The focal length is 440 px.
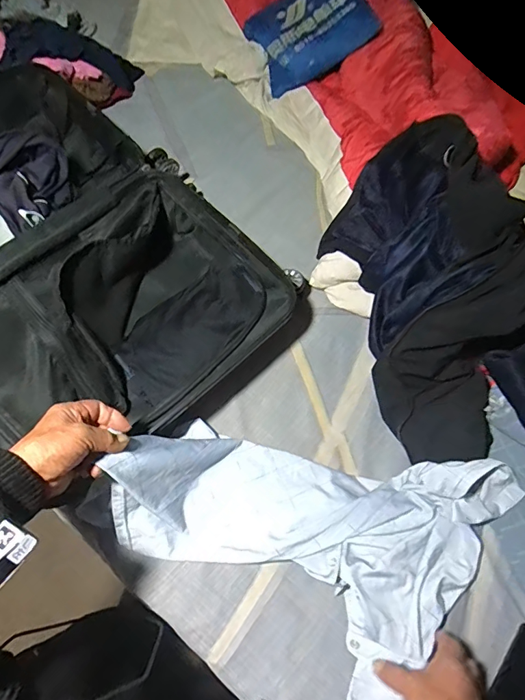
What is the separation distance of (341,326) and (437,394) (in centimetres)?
19.9

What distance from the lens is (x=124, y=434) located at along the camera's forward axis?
49.6cm

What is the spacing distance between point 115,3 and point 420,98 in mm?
798

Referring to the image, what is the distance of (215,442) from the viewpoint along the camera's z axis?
598 mm

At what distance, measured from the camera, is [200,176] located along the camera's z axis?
92.3cm

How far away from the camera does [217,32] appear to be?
1.041 m

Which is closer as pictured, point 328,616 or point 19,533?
point 19,533

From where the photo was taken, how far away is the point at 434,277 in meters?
0.637

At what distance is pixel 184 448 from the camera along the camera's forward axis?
0.562 m

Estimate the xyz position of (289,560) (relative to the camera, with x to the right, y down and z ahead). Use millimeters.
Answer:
(36, 288, 587)

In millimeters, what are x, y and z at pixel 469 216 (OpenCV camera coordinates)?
(283, -181, 617)

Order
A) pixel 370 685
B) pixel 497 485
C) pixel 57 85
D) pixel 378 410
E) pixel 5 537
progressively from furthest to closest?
pixel 57 85
pixel 378 410
pixel 497 485
pixel 370 685
pixel 5 537

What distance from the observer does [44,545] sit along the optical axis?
1.200m

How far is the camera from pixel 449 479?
0.604m

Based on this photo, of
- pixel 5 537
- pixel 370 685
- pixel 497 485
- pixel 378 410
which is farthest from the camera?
pixel 378 410

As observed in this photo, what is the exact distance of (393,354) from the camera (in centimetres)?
63.6

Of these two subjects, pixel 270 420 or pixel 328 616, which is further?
pixel 270 420

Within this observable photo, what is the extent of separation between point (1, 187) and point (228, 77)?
577 millimetres

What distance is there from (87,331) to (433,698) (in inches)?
24.01

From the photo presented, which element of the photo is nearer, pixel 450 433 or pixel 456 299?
pixel 456 299

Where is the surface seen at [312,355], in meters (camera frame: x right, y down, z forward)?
(0.084, 0.010, 0.746)

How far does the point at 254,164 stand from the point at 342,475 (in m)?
0.661

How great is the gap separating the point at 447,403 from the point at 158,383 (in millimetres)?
432
